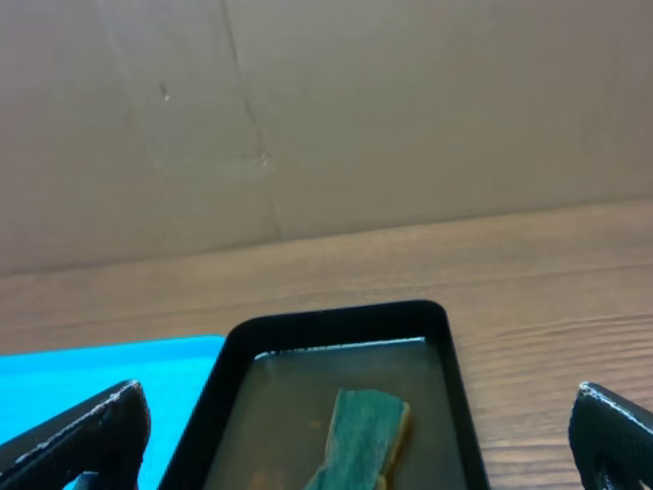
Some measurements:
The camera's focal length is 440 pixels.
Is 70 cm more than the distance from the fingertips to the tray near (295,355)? yep
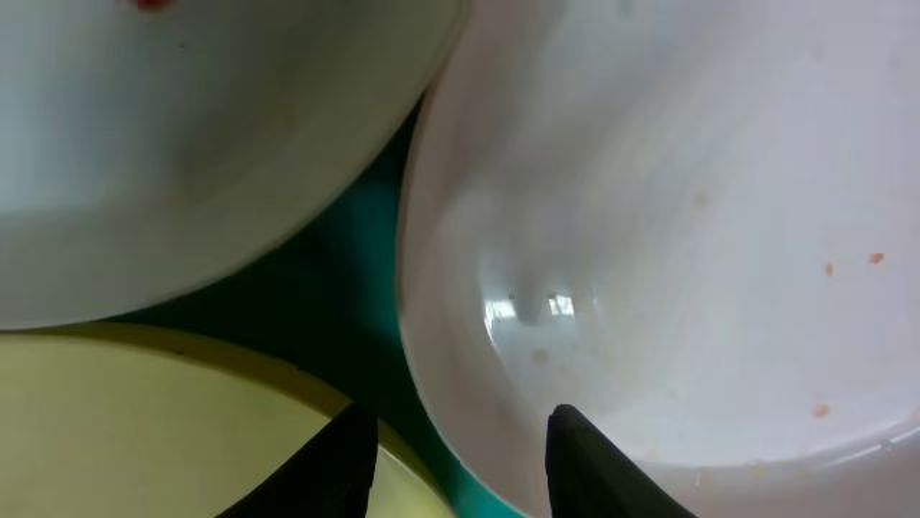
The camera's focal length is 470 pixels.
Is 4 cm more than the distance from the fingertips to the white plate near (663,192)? nope
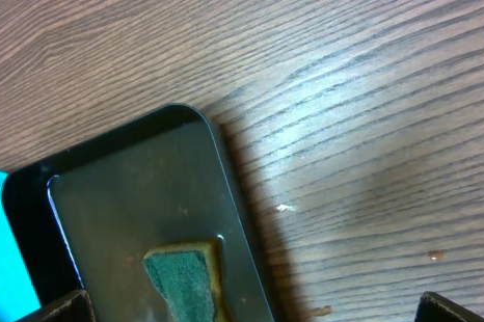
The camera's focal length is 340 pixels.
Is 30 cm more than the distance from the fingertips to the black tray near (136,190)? yep
